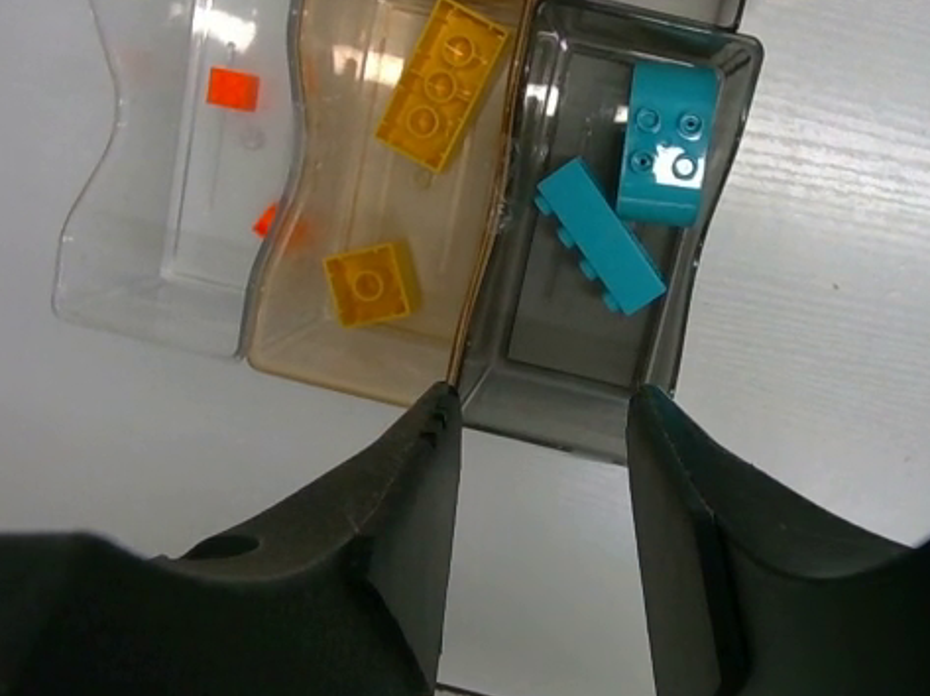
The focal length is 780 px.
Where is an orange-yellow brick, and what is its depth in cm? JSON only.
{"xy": [374, 288], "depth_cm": 32.9}
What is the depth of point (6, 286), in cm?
36.4
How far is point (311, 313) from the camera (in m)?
0.33
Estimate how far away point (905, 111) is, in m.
0.32
